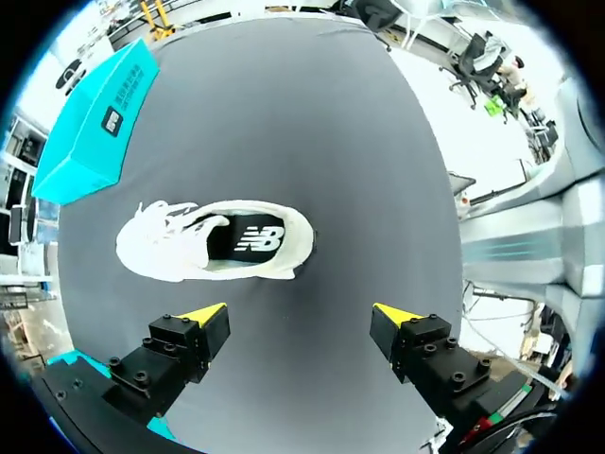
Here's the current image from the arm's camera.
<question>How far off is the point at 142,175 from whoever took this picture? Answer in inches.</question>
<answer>10.4</answer>
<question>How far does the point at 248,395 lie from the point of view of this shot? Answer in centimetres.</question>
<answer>23.5</answer>
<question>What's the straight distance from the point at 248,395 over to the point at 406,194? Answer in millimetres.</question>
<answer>428</answer>
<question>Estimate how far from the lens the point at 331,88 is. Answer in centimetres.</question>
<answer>31.8</answer>
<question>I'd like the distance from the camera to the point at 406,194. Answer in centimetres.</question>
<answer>30.1</answer>
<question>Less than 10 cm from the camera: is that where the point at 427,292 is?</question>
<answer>No.</answer>
